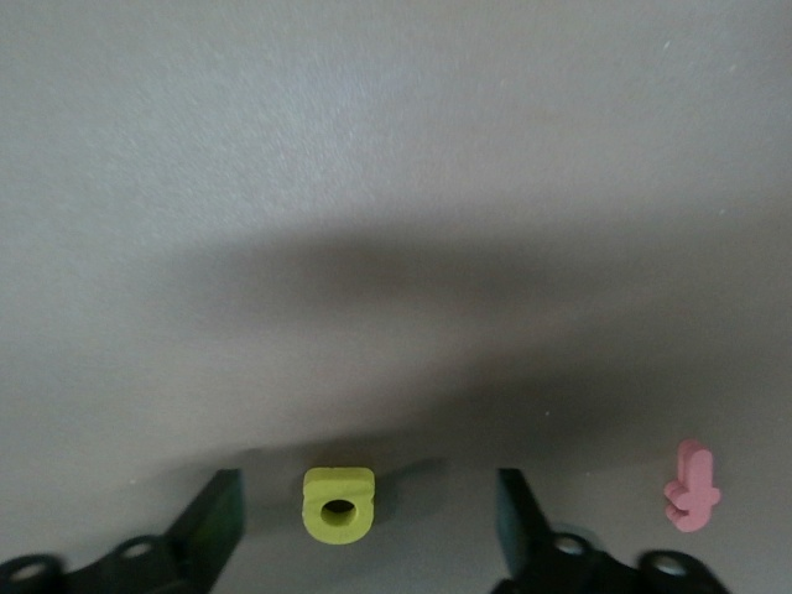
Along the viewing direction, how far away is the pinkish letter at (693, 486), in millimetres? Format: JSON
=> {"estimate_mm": 176}
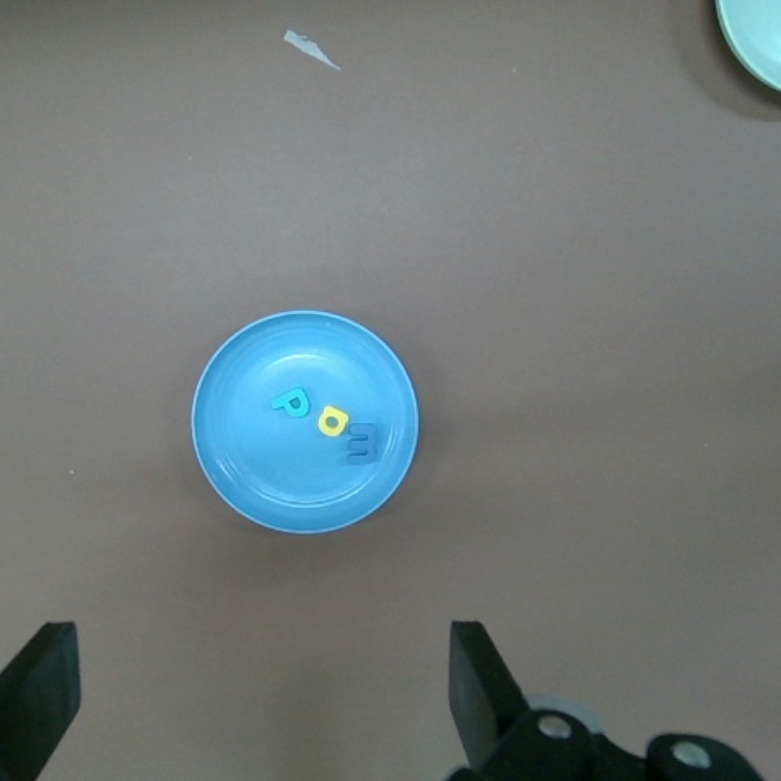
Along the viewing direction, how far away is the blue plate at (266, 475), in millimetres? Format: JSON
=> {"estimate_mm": 573}
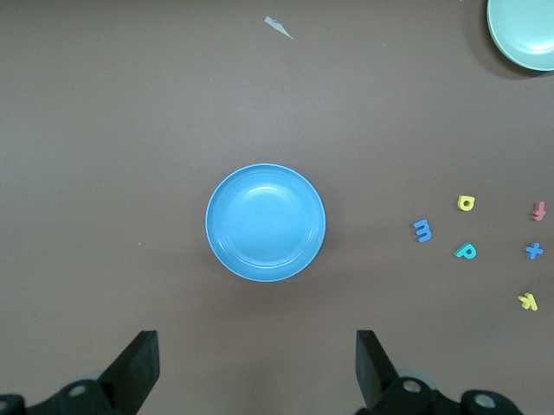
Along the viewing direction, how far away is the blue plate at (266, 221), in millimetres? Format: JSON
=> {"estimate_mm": 570}
